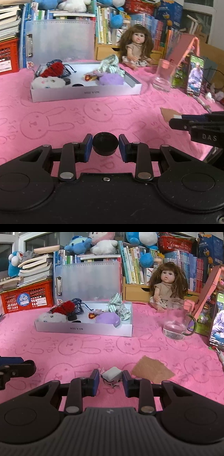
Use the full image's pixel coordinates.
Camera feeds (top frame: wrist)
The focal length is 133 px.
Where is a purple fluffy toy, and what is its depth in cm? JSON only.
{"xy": [110, 79], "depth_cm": 36.4}
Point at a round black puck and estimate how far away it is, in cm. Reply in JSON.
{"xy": [105, 143], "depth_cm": 15.2}
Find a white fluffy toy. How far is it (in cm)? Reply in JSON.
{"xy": [48, 81], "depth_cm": 28.9}
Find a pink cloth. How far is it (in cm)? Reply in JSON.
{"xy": [18, 106], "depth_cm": 25.8}
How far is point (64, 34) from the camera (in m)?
0.491
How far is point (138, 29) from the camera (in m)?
0.569
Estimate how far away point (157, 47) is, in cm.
80.2
